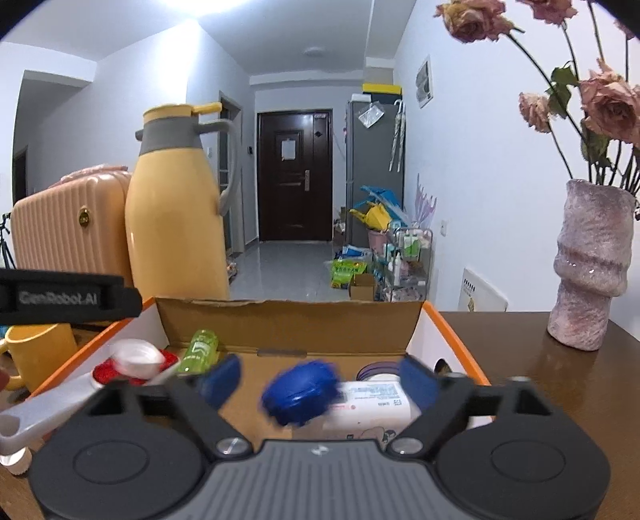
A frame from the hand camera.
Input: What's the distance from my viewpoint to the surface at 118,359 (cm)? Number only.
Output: 18.6
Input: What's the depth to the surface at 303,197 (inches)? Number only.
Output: 173.7
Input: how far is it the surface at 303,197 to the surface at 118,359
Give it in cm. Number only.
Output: 446.7
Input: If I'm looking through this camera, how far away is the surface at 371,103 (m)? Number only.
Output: 2.439
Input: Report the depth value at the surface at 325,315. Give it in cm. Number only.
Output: 32.9
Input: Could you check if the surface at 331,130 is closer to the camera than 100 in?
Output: No
